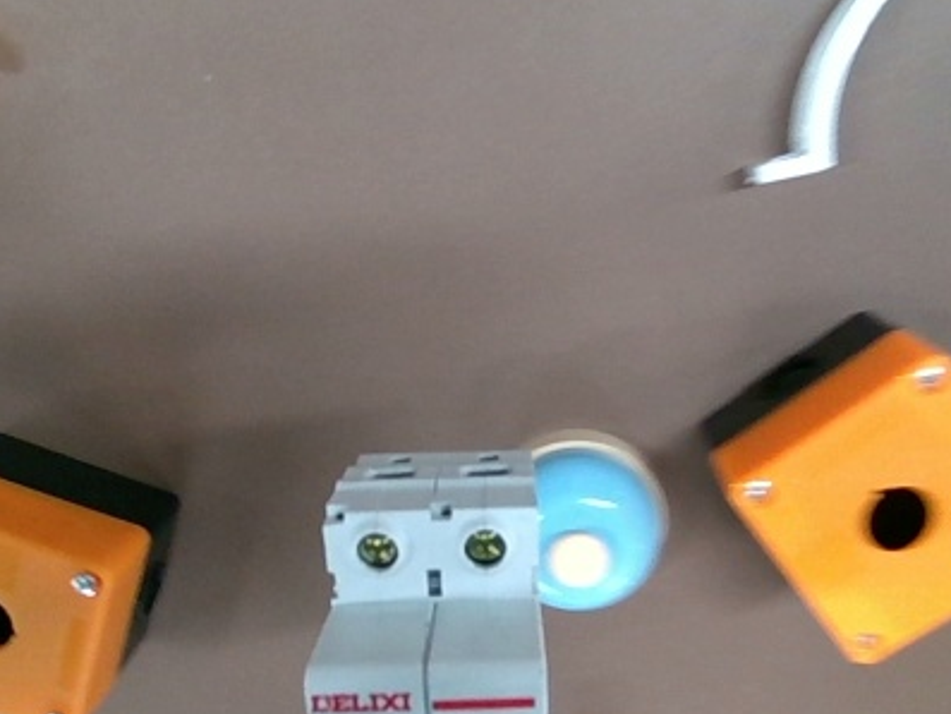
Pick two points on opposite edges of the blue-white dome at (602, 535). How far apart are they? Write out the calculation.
True span ≈ 6.1 cm
Endpoints: (595, 432), (607, 604)
Span in the image = sqrt((607 - 595)^2 + (604 - 432)^2) = 172 px
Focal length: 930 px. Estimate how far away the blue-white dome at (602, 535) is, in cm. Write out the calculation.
Distance = focal length * true span / span in the image = 930 * 6.1 / 172 = 33.0 cm
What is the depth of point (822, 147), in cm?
28.5
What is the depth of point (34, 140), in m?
0.313
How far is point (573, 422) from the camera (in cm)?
33.7
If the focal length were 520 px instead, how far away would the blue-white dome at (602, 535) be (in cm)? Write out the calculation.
Distance = focal length * true span / span in the image = 520 * 6.1 / 172 = 18.4 cm
